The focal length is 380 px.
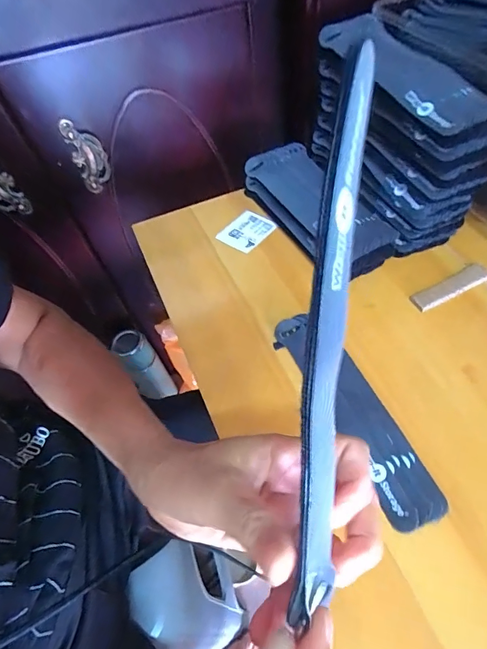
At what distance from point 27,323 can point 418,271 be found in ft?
1.199

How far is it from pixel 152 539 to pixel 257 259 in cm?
32.3

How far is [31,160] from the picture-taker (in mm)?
523

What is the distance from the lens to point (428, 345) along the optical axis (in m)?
0.328

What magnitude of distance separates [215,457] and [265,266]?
26.7cm

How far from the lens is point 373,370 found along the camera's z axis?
31.5 centimetres

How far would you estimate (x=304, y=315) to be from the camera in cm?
35.2

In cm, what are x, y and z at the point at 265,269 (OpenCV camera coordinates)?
(2.8, -5.5, 41.6)

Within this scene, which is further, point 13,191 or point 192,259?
point 13,191

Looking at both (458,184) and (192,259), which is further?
(192,259)

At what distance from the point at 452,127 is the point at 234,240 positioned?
0.234 m

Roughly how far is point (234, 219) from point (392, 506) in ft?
1.194

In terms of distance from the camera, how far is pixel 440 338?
1.088ft

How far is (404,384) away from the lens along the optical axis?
30.6 cm

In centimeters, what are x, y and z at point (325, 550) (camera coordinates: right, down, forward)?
(3.4, 9.2, 13.9)

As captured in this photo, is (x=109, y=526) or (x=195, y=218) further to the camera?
(x=195, y=218)

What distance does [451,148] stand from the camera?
32.4 cm

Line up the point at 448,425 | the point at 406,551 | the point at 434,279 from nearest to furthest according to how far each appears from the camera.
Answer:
the point at 406,551 < the point at 448,425 < the point at 434,279

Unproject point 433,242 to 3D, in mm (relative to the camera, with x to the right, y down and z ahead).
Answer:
(204, -83, 395)

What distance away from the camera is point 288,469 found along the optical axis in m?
0.181

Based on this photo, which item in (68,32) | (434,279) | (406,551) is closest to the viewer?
(406,551)

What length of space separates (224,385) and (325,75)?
0.354 metres

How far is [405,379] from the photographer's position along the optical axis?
0.308m
